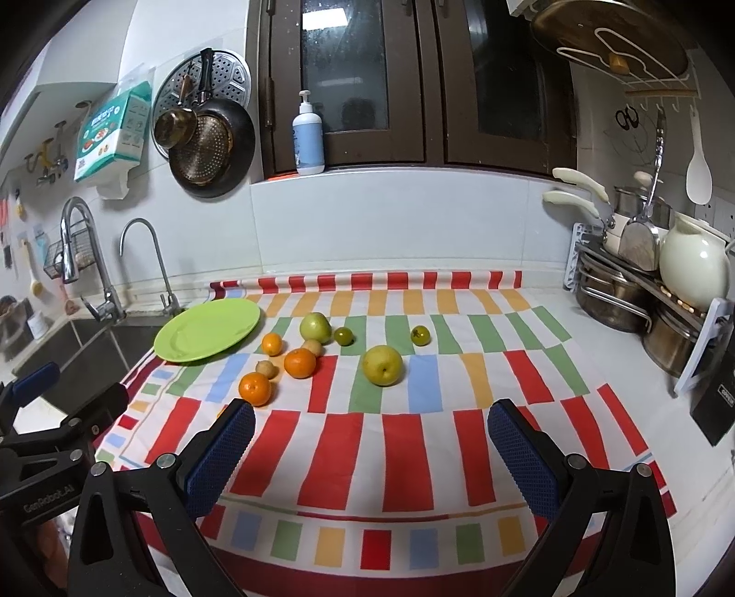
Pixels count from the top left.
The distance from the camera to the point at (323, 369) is 379 millimeters.
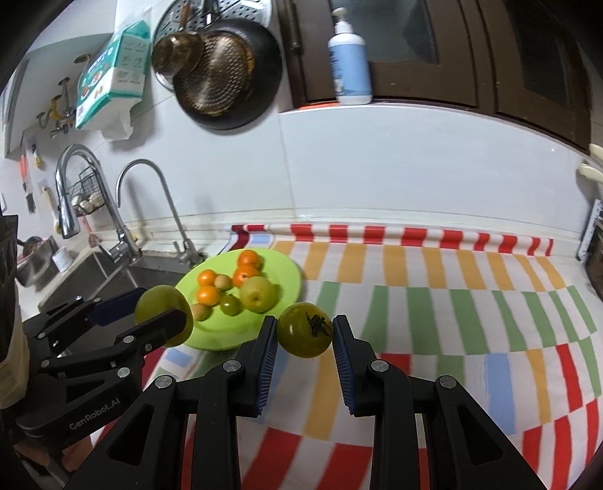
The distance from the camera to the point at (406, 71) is 288 millimeters.
